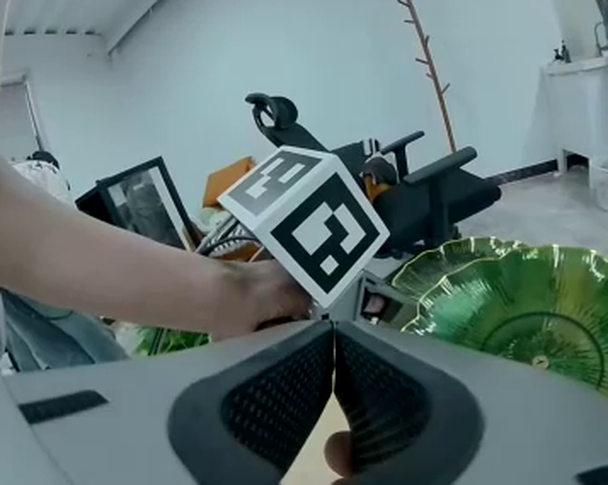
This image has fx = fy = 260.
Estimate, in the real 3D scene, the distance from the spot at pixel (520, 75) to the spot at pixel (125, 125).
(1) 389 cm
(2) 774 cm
(1)
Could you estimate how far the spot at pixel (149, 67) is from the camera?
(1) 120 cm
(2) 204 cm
(2)
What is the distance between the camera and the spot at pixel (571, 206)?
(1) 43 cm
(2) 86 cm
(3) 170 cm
(2)
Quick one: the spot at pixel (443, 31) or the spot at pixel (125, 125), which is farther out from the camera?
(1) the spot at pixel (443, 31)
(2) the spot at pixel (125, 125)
(2)
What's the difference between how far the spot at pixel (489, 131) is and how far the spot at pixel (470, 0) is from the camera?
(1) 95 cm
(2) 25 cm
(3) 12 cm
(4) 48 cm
(4)
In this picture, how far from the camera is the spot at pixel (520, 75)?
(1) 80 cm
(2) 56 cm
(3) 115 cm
(3)
